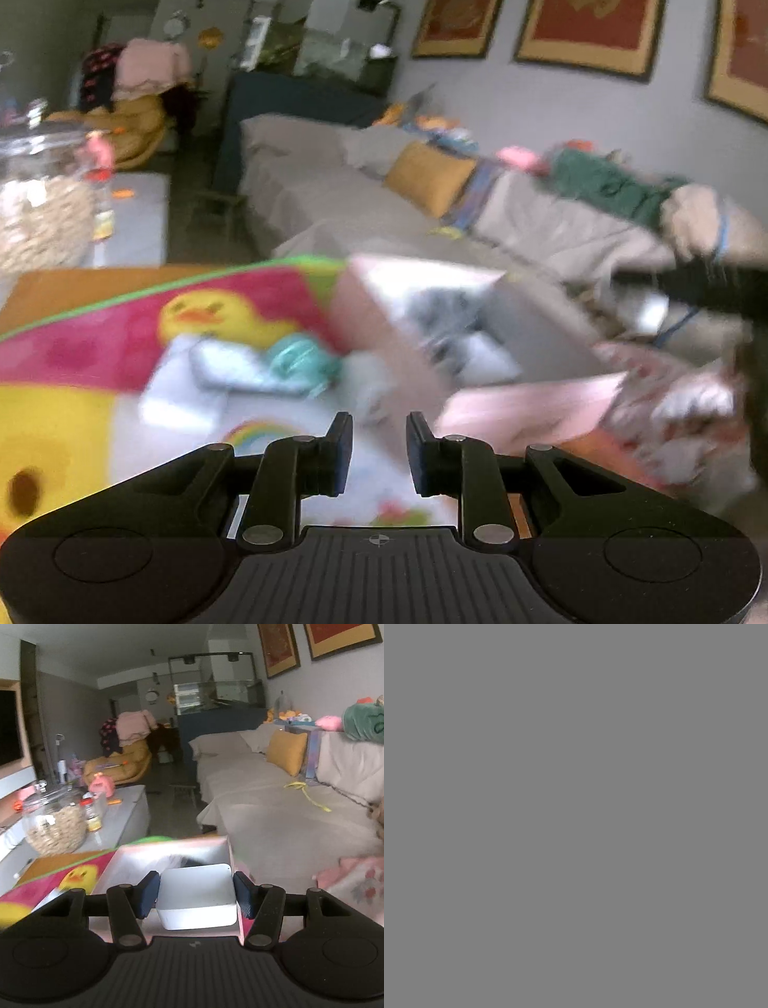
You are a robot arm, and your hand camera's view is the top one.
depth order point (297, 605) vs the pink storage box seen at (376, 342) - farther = pink storage box seen at (376, 342)
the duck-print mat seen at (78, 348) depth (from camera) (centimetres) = 23.0
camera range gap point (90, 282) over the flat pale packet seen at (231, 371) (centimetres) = 7.7
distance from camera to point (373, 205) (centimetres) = 129.9
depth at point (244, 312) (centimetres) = 35.0
